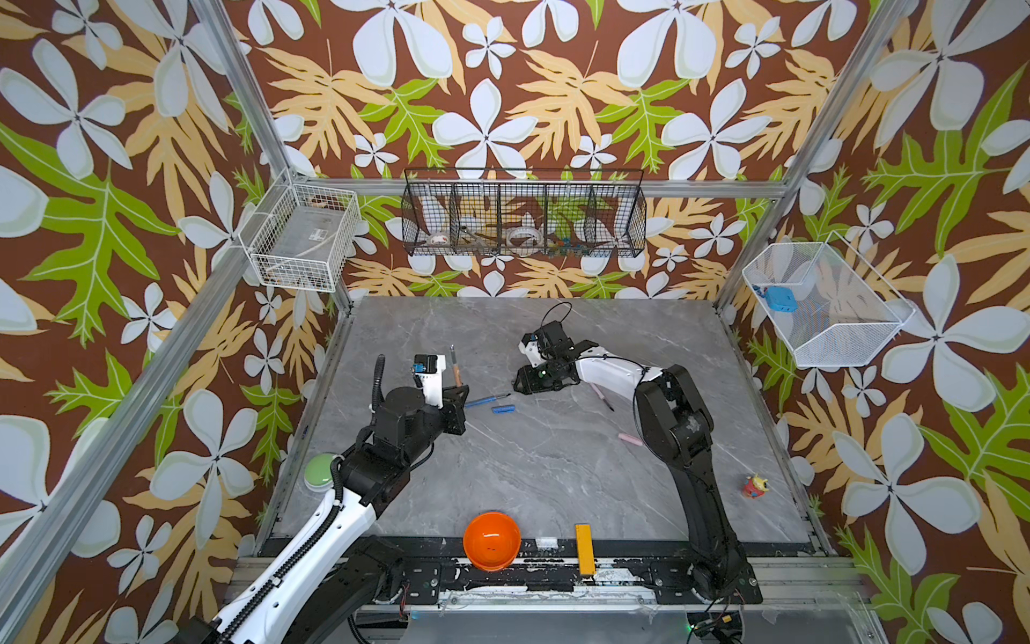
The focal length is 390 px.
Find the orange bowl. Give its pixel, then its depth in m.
(492, 540), 0.792 m
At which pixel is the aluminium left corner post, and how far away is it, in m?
(270, 130), 0.844 m
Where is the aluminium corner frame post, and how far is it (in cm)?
(881, 36), 71.3 cm
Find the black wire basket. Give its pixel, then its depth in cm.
(454, 213), 98.5 cm
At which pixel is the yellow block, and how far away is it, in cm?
(586, 541), 79.6 cm
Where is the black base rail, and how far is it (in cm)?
(398, 568), 67.0 cm
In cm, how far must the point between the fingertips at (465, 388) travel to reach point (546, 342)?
21.6
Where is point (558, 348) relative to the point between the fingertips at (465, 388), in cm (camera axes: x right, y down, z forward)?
19.1, -7.7, 8.4
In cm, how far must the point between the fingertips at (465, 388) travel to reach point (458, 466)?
24.5
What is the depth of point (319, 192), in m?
0.93
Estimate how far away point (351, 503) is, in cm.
50.7
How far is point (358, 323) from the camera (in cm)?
119.9
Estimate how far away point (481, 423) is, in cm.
97.0
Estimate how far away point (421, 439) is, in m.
0.62
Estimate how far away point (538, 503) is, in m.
0.86
